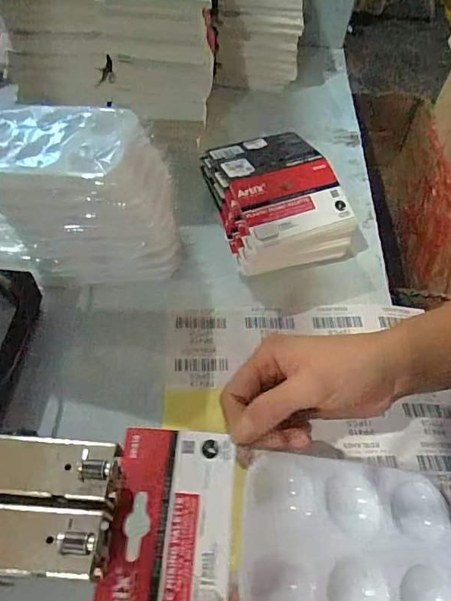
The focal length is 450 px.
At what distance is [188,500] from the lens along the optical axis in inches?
9.85

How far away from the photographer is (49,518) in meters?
0.20

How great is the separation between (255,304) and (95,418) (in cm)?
16.2

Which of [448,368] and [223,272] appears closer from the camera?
[448,368]

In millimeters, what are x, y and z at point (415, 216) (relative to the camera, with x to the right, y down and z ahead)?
(318, -142, 752)

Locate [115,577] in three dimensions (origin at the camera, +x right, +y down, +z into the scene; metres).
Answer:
(-0.053, 0.135, 0.229)

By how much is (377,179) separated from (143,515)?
2.668 feet

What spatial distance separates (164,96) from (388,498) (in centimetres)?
43.4

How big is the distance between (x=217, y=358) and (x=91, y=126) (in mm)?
205

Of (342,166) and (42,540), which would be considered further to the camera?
(342,166)

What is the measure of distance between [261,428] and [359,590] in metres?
0.09

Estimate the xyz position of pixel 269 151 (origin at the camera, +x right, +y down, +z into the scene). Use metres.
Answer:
(0.043, -0.146, 0.436)

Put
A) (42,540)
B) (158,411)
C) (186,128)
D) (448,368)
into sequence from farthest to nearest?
(186,128) > (158,411) > (448,368) > (42,540)

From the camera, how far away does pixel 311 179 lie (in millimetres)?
417

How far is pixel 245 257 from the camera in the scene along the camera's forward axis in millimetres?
405

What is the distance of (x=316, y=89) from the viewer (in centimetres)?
60.5

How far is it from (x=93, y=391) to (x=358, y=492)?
203 millimetres

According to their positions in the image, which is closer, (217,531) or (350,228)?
(217,531)

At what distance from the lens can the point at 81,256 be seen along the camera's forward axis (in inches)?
14.79

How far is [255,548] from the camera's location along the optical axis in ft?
0.79

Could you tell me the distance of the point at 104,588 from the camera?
226 mm

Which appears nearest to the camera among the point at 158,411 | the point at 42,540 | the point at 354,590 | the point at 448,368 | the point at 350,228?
the point at 42,540

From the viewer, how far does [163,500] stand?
0.820 feet
